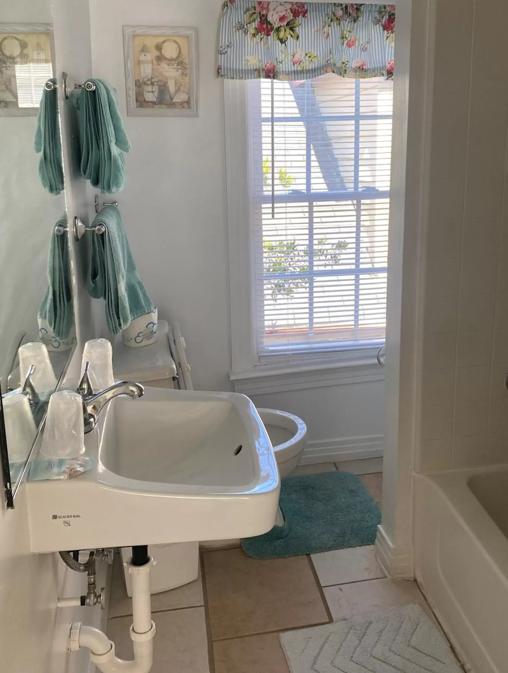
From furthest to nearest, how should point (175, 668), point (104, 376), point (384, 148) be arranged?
point (384, 148)
point (175, 668)
point (104, 376)

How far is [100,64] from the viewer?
8.16 feet

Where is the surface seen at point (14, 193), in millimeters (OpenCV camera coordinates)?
(-423, -253, 1104)

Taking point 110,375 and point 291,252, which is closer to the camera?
point 110,375

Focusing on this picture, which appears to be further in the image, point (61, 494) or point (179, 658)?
point (179, 658)

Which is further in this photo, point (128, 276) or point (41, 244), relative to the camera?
point (128, 276)

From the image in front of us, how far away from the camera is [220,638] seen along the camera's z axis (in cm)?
204

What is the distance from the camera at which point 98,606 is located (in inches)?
75.6

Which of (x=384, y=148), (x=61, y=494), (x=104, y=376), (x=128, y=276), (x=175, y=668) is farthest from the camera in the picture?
(x=384, y=148)

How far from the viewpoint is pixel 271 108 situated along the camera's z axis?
2661 mm

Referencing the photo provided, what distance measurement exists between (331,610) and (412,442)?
0.63 meters

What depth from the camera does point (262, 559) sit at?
242 cm

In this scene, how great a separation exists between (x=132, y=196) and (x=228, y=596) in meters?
1.61

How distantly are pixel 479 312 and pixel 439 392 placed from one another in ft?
0.97

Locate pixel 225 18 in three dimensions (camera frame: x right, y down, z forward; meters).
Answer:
(-0.11, -1.26, 2.48)

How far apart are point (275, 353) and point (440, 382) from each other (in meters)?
1.00

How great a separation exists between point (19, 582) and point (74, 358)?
0.75 m

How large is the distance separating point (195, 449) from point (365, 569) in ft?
3.67

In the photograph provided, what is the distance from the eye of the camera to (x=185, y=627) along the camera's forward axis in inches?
82.1

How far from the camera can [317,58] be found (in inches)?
101

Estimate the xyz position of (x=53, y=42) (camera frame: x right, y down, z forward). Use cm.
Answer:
(-50, -73, 154)

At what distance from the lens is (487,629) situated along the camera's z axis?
5.89 feet

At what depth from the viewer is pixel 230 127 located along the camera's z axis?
2.62 m
